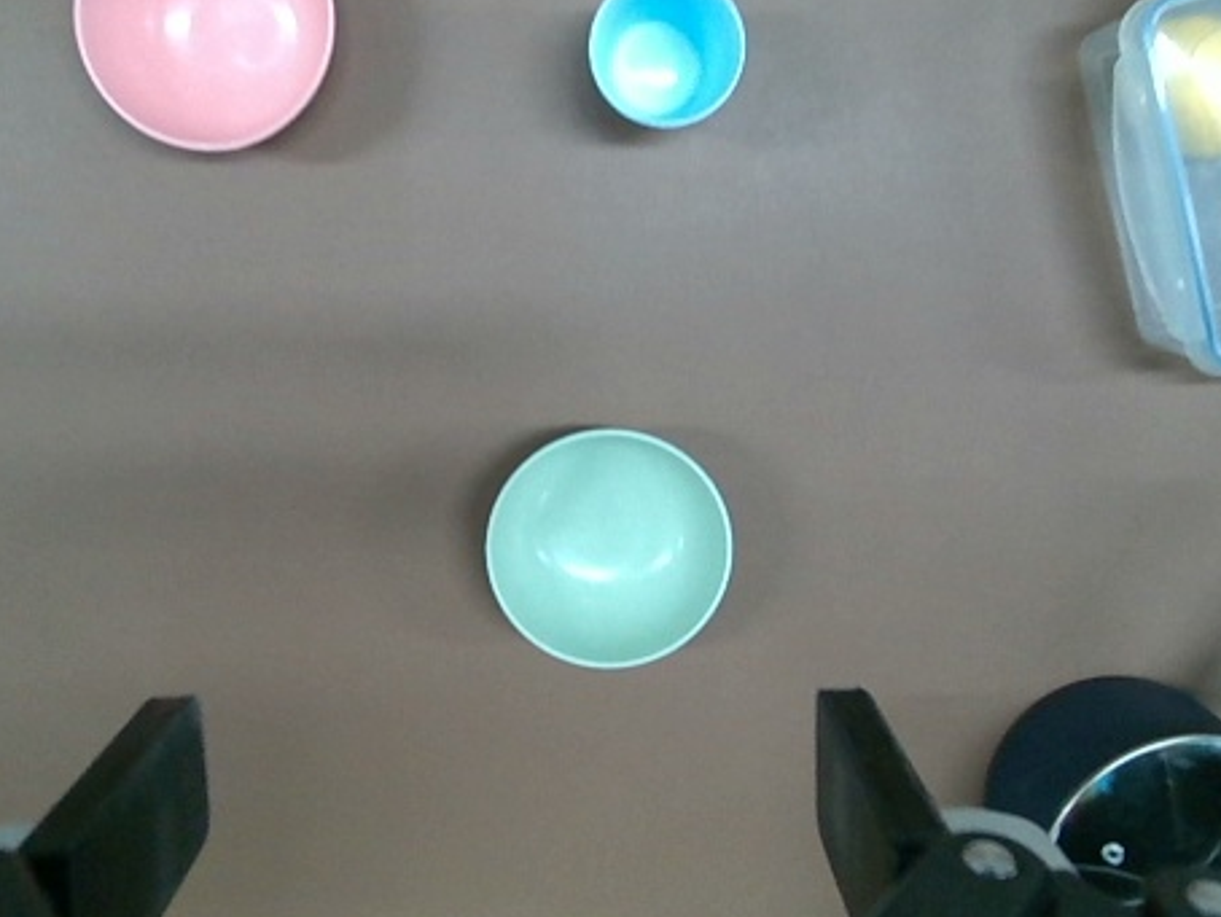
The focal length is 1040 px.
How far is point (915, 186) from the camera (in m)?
0.593
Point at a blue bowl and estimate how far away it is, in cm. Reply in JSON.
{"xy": [668, 28], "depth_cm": 57.7}
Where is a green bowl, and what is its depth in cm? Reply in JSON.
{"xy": [609, 536], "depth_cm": 61.3}
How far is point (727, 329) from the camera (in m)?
0.604
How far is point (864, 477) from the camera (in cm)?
61.4
